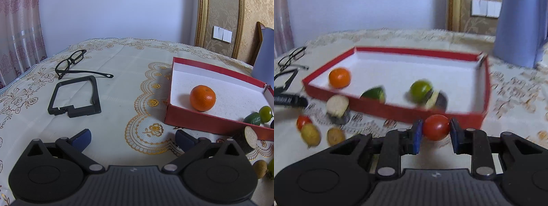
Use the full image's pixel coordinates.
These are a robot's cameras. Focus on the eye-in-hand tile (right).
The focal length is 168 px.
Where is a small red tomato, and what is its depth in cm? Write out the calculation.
Pixel: (436, 127)
Endpoints: (436, 114), (436, 141)
Apparent size = 141 - 114 = 27 px
Physical size ≈ 2.1 cm
Distance from the camera = focal length × physical size / apparent size = 168 × 2.1 / 27 = 13.1 cm
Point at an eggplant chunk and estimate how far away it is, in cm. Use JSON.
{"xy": [337, 107], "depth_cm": 18.9}
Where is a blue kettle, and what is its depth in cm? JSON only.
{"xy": [525, 21], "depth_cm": 33.4}
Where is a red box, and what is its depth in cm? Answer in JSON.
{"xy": [395, 106], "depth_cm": 19.3}
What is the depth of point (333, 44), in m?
0.533
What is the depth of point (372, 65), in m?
0.356
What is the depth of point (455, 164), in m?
0.159
